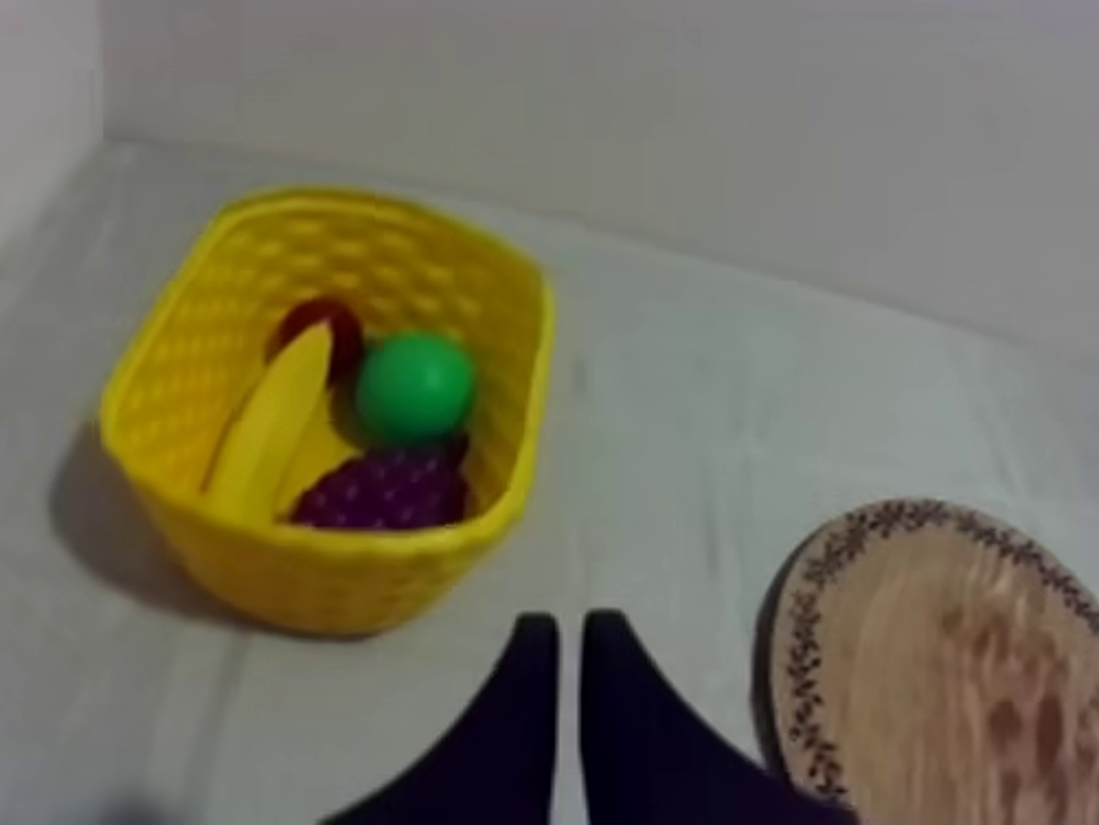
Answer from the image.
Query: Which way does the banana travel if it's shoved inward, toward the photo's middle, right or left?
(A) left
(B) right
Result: (B)
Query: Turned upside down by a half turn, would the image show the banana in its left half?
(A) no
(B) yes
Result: (A)
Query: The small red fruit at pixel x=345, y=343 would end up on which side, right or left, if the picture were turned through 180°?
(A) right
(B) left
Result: (A)
